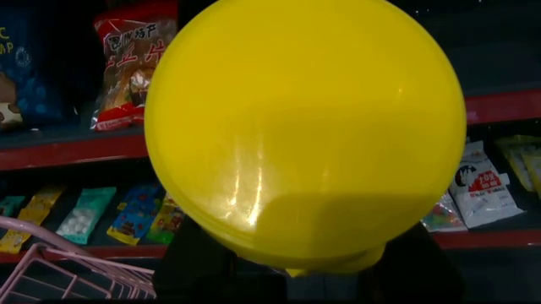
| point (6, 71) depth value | 21 inches |
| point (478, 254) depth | 40 inches |
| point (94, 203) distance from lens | 36 inches |
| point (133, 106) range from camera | 19 inches |
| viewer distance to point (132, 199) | 35 inches |
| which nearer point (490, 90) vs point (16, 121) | point (490, 90) |
